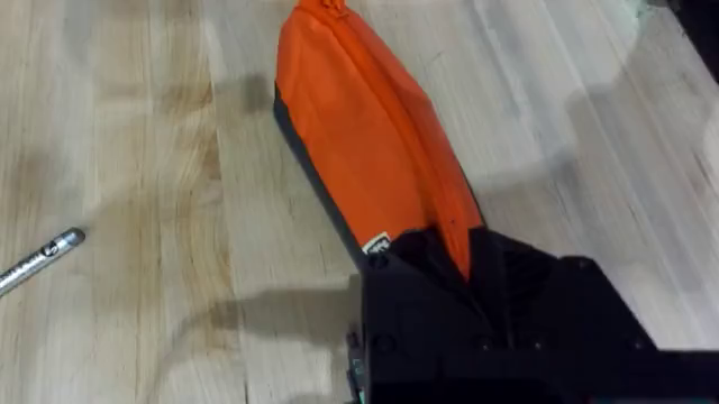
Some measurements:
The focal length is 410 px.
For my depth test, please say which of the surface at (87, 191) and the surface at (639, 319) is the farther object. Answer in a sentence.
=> The surface at (87, 191) is the farther one.
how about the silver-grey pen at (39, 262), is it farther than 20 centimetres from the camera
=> Yep
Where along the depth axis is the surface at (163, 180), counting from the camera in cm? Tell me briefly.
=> 29.6 centimetres from the camera.
